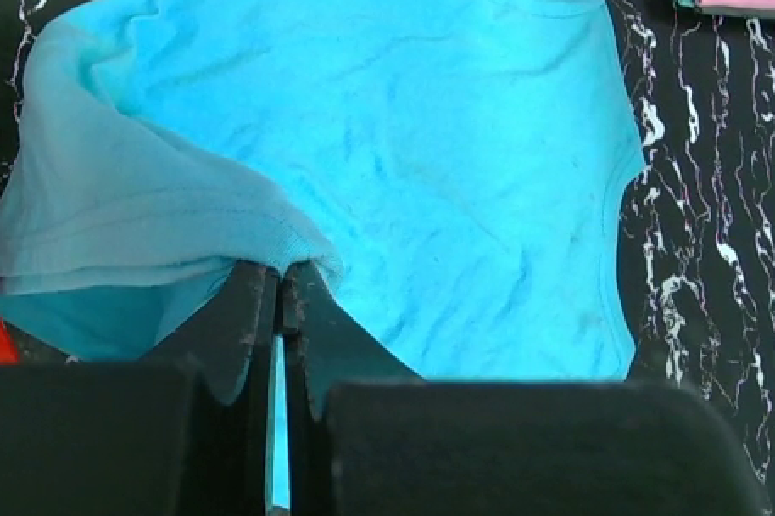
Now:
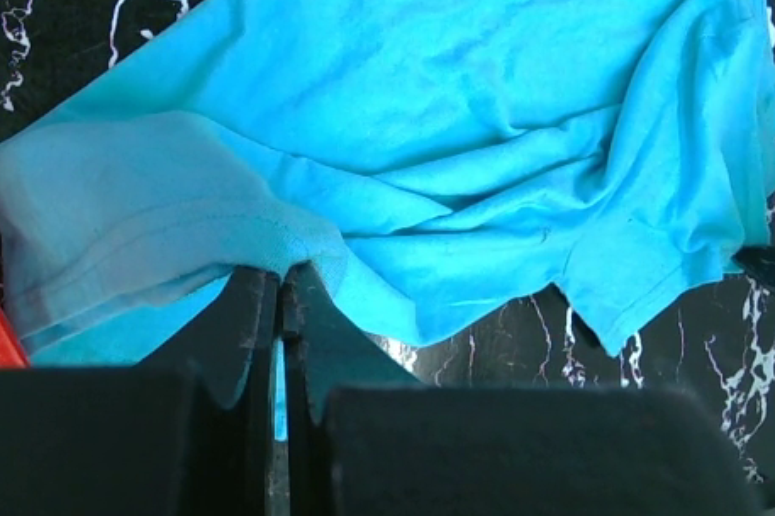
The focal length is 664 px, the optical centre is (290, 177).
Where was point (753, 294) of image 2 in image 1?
[673, 355]
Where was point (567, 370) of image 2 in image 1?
hidden
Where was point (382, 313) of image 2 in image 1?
hidden
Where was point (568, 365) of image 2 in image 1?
hidden
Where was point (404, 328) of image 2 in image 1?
hidden
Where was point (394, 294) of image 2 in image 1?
hidden
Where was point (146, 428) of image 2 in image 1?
on the gripper
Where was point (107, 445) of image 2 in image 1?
on the gripper
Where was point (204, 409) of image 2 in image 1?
on the gripper
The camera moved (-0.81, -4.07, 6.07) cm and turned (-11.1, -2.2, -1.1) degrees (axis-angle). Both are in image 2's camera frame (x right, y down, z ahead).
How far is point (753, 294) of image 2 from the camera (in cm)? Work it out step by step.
Same point in image 1: (673, 355)
Lens distortion: small
Corrected for the turn = (673, 355) rotated by (11.1, 2.2, 1.1) degrees = (692, 232)
Parallax in y = 232 − 294 = -62 px
Pixels from centre = 232 − 177 = 55 px
Depth = (focal length × move down − pixels from centre × move ahead) / parallax = (664 × (-4.07) − 55 × 6.07) / (-62) = (-2702.48 − 333.85) / (-62) = -3036.33 / (-62) = 49.0 cm
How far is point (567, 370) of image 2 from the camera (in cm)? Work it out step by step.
Same point in image 1: hidden, so can't triangulate
Estimated depth ≈ 43.2 cm
